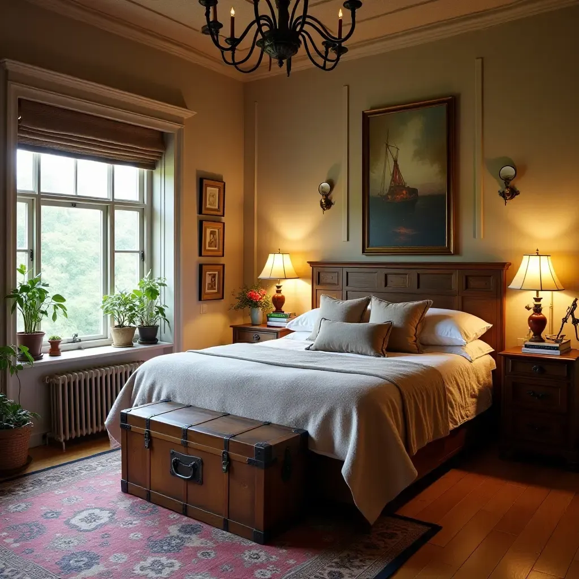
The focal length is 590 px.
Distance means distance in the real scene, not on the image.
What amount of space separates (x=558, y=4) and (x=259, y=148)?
2.91m

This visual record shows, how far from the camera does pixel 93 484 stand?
362 cm

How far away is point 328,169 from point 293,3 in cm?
152

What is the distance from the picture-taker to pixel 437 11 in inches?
178

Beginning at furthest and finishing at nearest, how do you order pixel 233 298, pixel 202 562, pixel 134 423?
pixel 233 298
pixel 134 423
pixel 202 562

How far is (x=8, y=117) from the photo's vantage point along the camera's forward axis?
404 cm

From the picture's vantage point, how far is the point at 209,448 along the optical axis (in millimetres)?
3037

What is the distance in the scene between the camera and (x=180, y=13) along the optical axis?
15.0ft

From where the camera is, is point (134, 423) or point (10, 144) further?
point (10, 144)

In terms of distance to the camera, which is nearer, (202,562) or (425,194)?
(202,562)

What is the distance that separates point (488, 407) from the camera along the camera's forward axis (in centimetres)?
432

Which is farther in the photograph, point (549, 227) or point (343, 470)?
point (549, 227)

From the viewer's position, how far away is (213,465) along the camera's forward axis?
3043 mm

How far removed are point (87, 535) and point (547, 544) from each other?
2.28m

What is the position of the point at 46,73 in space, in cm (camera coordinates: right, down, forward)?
(-174, -154, 418)

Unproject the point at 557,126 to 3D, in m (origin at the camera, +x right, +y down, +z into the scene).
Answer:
(1.98, -1.20, 4.33)

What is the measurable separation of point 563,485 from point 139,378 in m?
2.78

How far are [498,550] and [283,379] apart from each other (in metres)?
1.37

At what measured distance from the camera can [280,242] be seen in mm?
5852

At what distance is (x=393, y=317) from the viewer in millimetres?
4336

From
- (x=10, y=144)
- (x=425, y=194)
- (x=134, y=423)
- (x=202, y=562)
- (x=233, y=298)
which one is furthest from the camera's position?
(x=233, y=298)

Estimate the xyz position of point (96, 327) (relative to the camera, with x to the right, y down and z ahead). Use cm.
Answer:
(-164, 32, 497)

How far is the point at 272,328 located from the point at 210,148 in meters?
1.84
